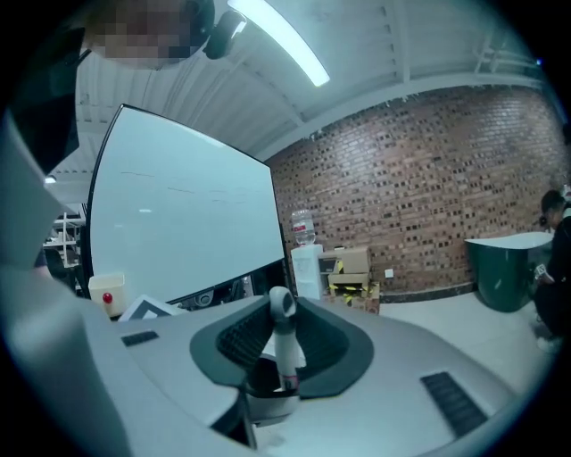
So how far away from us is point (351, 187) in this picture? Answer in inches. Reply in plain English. The depth of point (351, 187) is 59 in.
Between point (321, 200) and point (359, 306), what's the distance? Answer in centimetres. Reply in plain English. The segment joining point (321, 200) and point (359, 306) has a length of 133 cm.
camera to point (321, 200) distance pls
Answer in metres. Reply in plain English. Looking through the camera, point (321, 200) is about 1.76 m away.
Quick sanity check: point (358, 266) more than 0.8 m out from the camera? Yes.
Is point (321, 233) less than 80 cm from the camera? No.
